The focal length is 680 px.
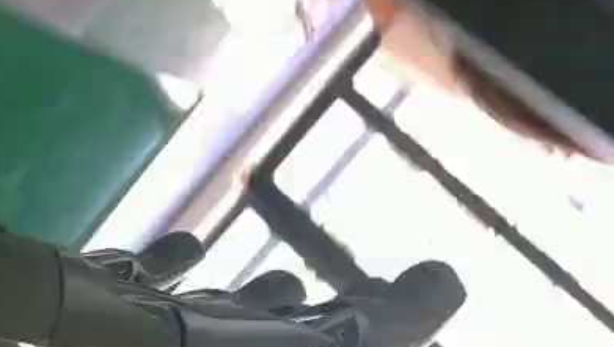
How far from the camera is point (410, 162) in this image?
2960mm

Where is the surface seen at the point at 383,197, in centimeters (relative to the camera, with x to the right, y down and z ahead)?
(33.2, 9.6, 298.7)

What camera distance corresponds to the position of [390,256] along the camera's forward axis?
295.1cm

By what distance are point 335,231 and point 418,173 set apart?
17.53 inches

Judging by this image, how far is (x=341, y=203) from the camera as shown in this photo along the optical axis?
9.987 ft

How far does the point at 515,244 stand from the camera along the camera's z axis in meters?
2.788

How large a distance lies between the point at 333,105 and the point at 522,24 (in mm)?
2778

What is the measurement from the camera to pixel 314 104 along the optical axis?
308.5 centimetres

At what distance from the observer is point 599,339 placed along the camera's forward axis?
8.732 ft

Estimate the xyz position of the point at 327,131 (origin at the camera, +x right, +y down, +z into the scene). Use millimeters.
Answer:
(91, -197, 3080)

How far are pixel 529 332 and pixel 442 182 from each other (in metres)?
0.670

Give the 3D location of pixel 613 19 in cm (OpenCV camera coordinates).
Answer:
(13.7, -6.9, 30.3)

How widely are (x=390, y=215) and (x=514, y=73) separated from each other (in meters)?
2.675

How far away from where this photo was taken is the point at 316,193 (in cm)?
307.3

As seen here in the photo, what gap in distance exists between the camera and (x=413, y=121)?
2.984 meters

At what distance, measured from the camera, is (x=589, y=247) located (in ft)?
8.993
